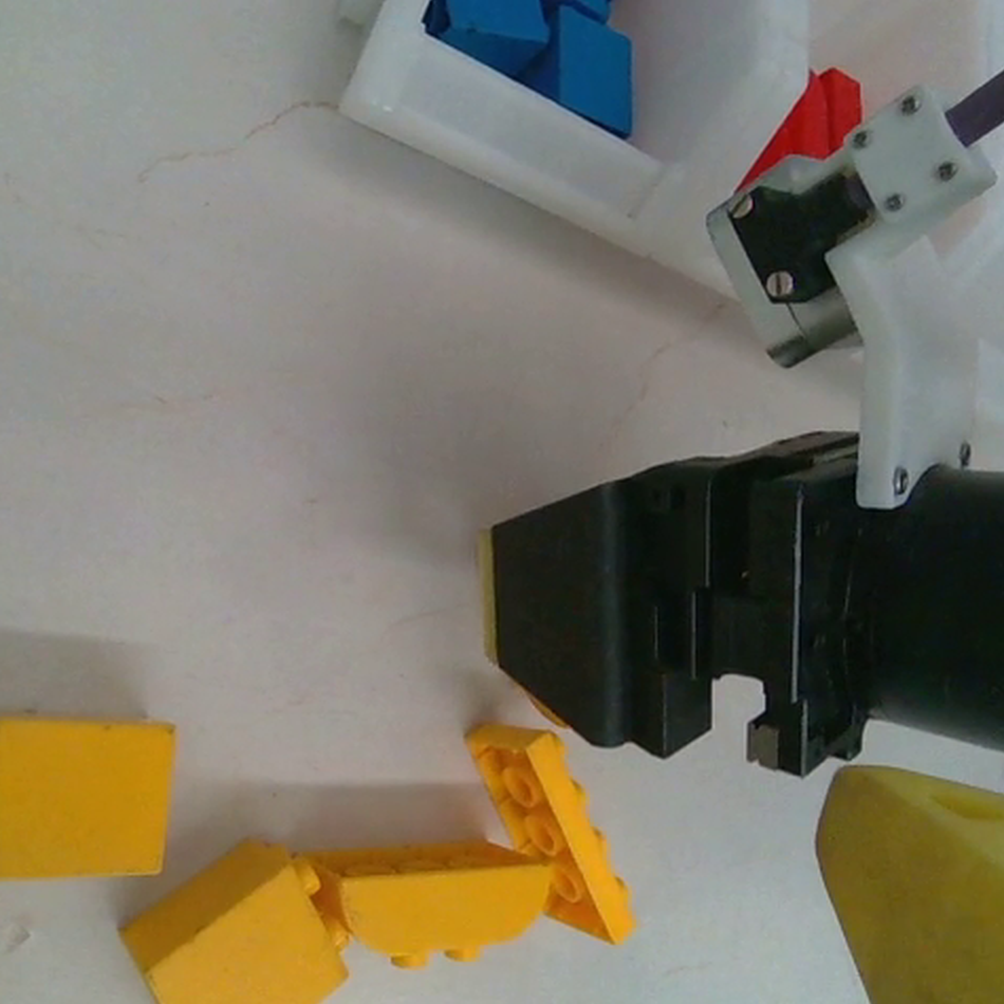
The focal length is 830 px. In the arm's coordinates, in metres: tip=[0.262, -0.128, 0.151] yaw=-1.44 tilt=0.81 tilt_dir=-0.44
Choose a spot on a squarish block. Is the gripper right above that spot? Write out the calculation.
Squarish block: pixel (75, 789)
Where the gripper would land: (166, 750)
Error right in the picture ≈ -0.019 m
Error up in the picture ≈ -0.007 m
Picture right, in the arm's axes = (cos(yaw), sin(yaw)) = (cos(-1.44), sin(-1.44)) = (0.130, -0.991)
Picture up, in the arm's axes = (-sin(yaw), cos(yaw)) = (0.991, 0.130)
Move = error right × picture right + error up × picture up = -0.019 × (0.130, -0.991) + (-0.007) × (0.991, 0.130) = (-0.009, 0.018) m
Goal = tip + move = (0.262, -0.128) + (-0.009, 0.018) = (0.253, -0.110) m
Length of the move = √((-0.009)² + 0.018²) = 0.02012 m
Lined up (within 0.02 m)? 0.02012 ≥ 0.02, so no
